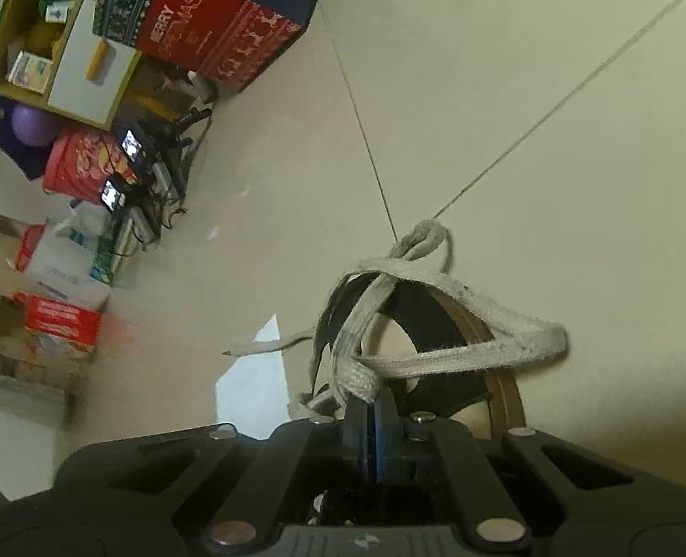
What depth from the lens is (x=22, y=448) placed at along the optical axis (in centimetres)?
190.7

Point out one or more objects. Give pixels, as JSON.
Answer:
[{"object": "lace", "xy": [450, 357]}]

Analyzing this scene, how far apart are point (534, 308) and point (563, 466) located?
124 mm

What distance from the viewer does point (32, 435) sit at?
198.3 cm

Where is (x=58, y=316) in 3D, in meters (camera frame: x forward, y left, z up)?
(1.496, 1.097, -0.137)

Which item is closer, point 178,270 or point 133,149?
point 178,270

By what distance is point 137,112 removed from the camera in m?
1.12

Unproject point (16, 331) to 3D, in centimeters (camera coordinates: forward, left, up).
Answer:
(188.8, 169.0, -25.9)

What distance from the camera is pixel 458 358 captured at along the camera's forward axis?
0.541ft

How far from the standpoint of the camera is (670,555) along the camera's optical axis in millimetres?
40

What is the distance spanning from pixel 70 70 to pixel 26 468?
2.10 m

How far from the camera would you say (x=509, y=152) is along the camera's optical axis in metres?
0.22

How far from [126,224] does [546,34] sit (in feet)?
5.15

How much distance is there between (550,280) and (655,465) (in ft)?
0.30

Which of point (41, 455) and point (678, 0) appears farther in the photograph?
point (41, 455)

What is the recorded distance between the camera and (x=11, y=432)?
75.01 inches

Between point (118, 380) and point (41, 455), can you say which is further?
point (41, 455)

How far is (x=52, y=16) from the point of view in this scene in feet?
2.65
